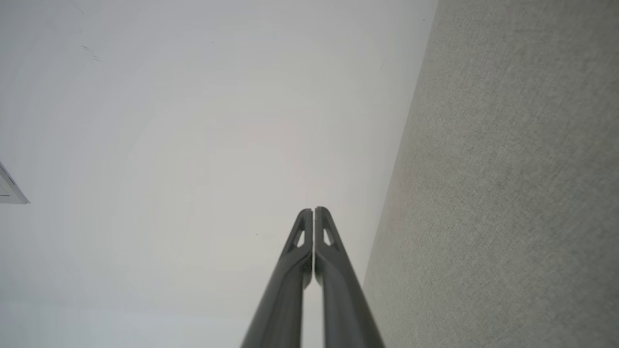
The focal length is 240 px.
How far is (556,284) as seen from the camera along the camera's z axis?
129 millimetres

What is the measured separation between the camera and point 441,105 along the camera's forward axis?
0.26 m

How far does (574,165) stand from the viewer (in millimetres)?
121

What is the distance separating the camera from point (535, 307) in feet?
0.46

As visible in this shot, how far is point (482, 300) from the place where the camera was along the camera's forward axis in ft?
0.60

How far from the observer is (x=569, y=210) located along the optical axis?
0.12 m

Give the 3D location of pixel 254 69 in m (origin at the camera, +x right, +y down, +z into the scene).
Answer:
(-0.107, -0.207, 0.464)

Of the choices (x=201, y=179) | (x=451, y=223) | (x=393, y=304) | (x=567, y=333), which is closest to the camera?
(x=567, y=333)

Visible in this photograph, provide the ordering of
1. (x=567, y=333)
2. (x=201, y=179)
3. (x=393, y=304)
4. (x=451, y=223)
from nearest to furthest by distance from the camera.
(x=567, y=333), (x=451, y=223), (x=393, y=304), (x=201, y=179)

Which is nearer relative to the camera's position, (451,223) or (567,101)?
(567,101)

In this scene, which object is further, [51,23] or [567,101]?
[51,23]

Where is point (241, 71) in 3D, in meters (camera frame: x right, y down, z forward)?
(-0.133, -0.202, 0.465)

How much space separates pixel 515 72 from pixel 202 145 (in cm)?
52.3

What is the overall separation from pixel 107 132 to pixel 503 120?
2.167ft

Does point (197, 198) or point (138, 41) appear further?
point (197, 198)

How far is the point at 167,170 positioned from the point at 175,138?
8.2 centimetres

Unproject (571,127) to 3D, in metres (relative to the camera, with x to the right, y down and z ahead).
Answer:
(0.142, -0.026, 0.122)

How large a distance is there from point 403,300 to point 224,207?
0.44 meters

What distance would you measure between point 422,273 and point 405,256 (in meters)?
0.06

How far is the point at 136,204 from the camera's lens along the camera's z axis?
57.1 cm

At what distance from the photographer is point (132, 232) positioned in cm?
60.2

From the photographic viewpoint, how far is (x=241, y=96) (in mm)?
483
